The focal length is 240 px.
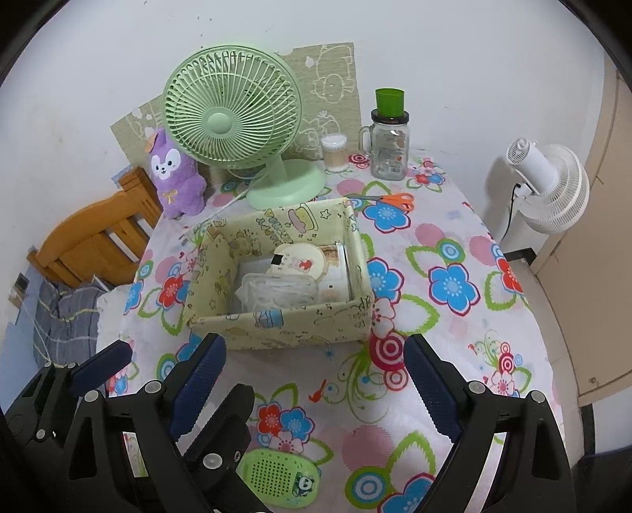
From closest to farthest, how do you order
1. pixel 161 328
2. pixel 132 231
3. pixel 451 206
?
pixel 161 328
pixel 451 206
pixel 132 231

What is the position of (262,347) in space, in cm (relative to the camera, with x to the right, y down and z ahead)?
(-6.4, 9.6, 28.9)

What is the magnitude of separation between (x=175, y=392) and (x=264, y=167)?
1.966ft

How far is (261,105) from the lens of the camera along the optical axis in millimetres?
256

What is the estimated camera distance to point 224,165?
36.9 cm

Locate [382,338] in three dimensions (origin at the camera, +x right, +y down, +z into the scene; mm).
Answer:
(86, 85, 287)

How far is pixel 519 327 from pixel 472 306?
87 millimetres

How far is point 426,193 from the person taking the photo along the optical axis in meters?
0.428

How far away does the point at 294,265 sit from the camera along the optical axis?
321 mm

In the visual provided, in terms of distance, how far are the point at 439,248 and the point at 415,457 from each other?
30.0 cm

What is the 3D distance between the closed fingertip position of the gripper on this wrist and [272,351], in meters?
0.192

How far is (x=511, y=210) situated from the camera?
525 mm

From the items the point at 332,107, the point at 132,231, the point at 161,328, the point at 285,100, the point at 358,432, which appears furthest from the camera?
the point at 132,231

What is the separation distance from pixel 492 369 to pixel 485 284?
129 millimetres

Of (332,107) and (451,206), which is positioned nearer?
(451,206)

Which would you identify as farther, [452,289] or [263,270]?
[263,270]

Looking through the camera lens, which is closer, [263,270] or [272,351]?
[272,351]

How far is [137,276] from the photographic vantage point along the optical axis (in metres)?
0.432

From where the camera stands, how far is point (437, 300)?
300 mm

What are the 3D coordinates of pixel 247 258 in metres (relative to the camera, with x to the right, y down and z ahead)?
(-0.105, -0.019, 0.372)

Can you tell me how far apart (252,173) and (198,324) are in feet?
1.509

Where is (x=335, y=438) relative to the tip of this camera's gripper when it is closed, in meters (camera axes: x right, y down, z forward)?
(0.023, 0.152, 0.096)

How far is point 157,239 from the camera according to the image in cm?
49.2

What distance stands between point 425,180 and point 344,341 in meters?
0.376

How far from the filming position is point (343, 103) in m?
0.451

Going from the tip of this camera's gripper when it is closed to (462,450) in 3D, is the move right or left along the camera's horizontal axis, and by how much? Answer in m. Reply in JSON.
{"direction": "right", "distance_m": 0.039}

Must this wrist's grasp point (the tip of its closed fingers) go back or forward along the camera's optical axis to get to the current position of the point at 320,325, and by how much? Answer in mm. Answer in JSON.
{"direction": "forward", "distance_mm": 107}
